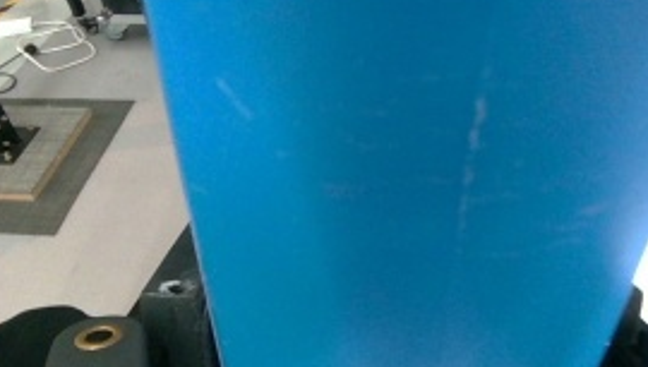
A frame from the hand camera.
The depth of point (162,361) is 7.4 cm.
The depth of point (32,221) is 135.7 cm.
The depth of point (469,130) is 4.1 cm.
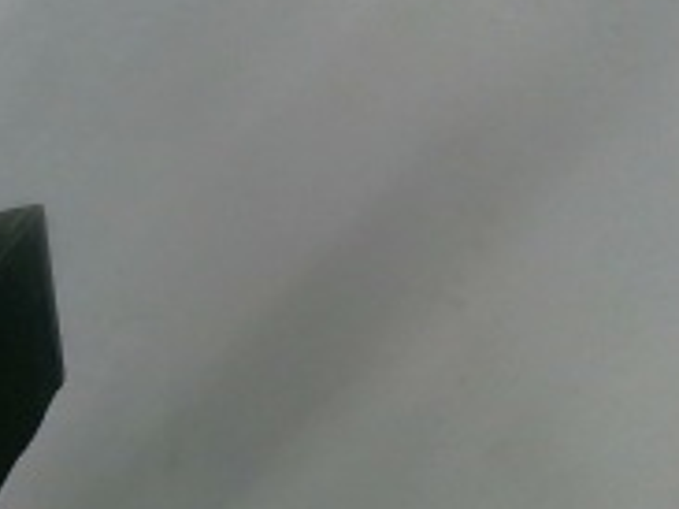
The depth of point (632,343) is 18.7 cm.
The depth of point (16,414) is 8.9 cm.
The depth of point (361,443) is 18.2 cm.
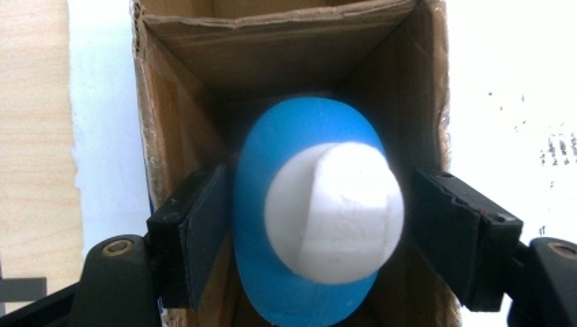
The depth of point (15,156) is 25.5 cm.
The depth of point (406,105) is 11.9 cm.
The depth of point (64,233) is 25.7 cm.
